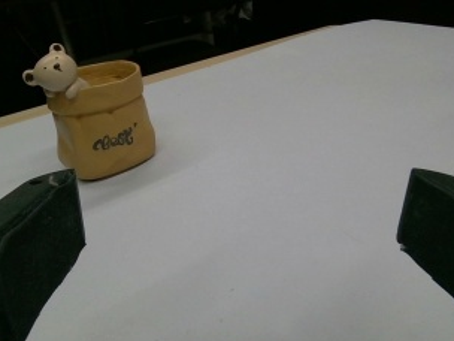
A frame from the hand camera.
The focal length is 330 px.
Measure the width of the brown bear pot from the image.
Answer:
The true width of the brown bear pot is 7.2 cm.
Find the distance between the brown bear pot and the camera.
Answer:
The depth at the brown bear pot is 25.1 cm.
